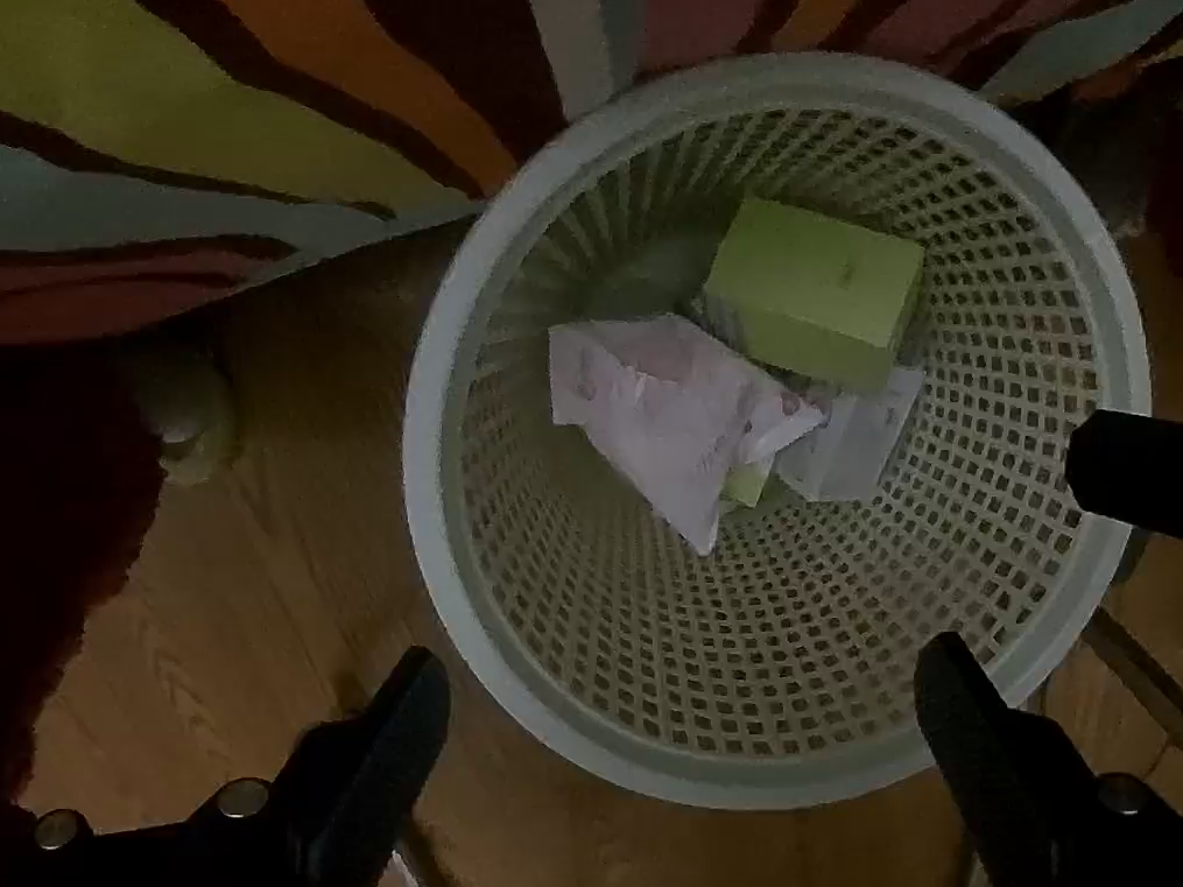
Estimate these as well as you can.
(1) With an aperture of 16 cm, is the gripper wide enough for the green box at (x=812, y=294)? Answer yes or no.
Solution: yes
(2) If we moved the green box at (x=812, y=294) instead of the camera, which way sideways would it need to go to be horizontally centred in the photo?
Solution: left
(3) To place the green box at (x=812, y=294) at the basket at (x=748, y=673), would a person move it down or up in the picture?
Solution: down
